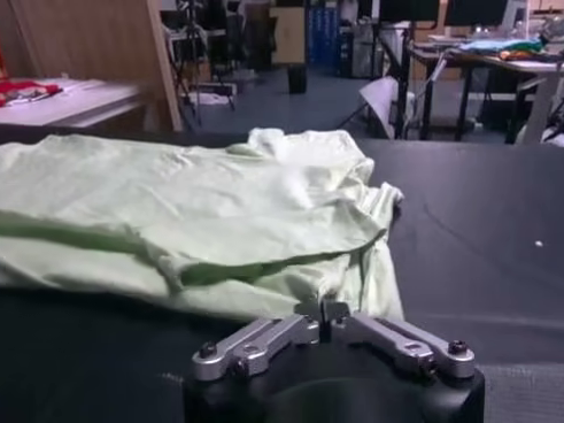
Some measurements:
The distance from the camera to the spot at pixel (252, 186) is 17.1 in.
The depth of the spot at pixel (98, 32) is 56.5 in.
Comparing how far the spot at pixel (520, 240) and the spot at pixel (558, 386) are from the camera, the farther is the spot at pixel (520, 240).
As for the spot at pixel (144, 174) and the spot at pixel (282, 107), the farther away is the spot at pixel (282, 107).
